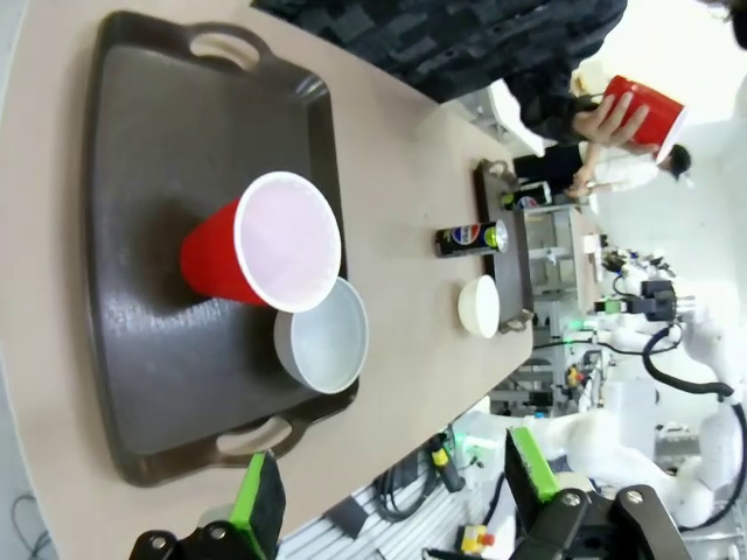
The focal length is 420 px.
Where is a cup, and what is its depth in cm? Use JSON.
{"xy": [269, 250], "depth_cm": 34.8}
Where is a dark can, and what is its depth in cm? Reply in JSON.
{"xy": [486, 238], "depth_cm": 64.8}
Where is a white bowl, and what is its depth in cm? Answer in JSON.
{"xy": [320, 341], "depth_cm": 44.2}
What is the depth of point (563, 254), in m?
2.357
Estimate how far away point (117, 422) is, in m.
0.286
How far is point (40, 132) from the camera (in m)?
0.238
